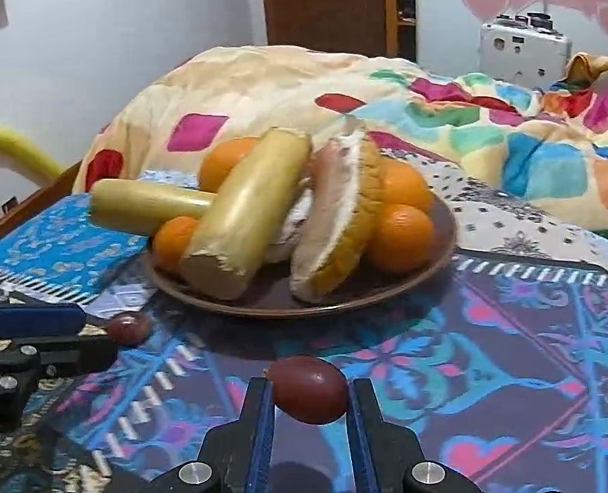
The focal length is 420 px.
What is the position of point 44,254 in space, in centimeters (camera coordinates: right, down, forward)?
(-21.8, 0.1, 31.1)

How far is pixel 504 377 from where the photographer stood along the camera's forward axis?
0.557ft

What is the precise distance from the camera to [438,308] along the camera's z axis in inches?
8.44

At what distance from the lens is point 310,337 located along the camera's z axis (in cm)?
20.4

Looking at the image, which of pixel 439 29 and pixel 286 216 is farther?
pixel 439 29

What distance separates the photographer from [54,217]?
0.37m

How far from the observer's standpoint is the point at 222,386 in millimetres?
180

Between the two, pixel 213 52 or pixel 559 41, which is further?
pixel 559 41

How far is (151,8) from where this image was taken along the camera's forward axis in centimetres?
168.4

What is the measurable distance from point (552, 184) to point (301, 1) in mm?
2517

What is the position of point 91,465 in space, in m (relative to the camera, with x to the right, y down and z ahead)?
(-0.088, 0.088, 0.142)

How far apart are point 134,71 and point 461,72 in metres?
1.49

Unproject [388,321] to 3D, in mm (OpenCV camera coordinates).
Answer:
(43, 37, 209)

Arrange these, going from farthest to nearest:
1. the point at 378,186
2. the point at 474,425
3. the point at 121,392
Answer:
1. the point at 378,186
2. the point at 121,392
3. the point at 474,425

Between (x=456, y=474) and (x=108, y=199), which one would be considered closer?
(x=456, y=474)

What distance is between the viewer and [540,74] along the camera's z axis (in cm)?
136.8

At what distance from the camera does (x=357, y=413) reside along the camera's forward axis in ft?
0.32

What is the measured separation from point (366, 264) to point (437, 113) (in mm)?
511

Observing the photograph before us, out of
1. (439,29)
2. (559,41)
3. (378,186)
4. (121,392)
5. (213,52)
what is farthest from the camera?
(439,29)

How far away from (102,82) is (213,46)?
0.93 metres

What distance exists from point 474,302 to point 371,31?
2.59 m

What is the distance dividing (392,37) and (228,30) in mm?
1077

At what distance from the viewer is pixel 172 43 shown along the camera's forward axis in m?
1.89
